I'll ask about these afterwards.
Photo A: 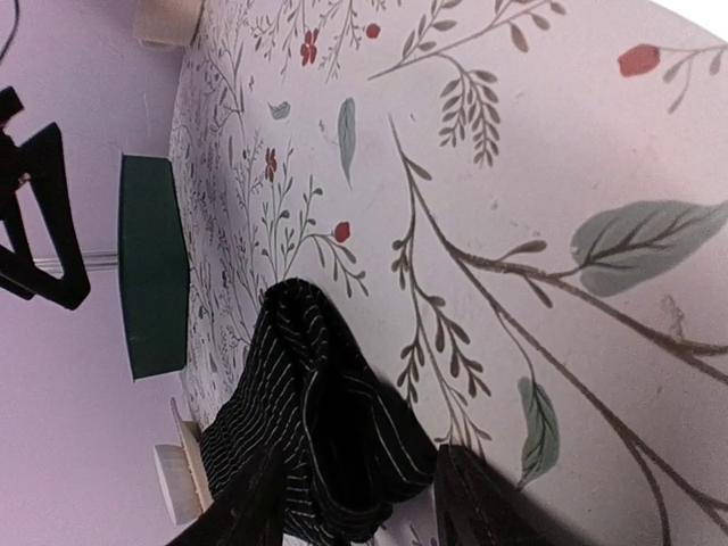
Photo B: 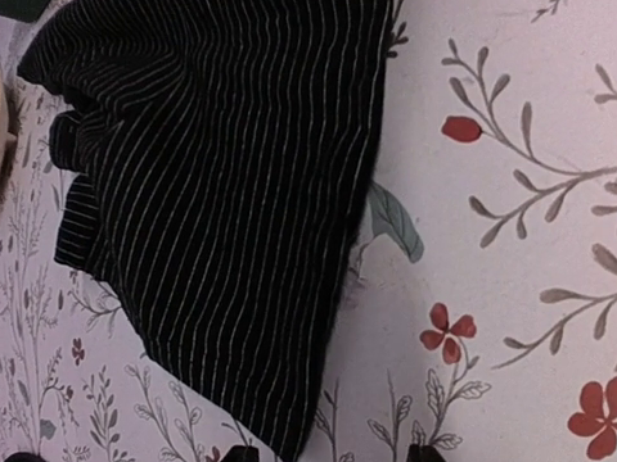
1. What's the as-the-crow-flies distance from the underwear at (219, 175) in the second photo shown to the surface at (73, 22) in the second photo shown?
0.139 m
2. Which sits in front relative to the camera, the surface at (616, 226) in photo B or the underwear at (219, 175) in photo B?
the surface at (616, 226) in photo B
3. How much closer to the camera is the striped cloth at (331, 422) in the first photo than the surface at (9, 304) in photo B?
0.205 m
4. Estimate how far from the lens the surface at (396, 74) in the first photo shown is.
0.105 m
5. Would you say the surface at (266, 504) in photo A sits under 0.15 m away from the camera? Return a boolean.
true
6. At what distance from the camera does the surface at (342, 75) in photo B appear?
0.126 m
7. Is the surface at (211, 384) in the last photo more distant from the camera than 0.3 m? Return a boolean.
false
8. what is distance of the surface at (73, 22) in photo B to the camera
0.198 m
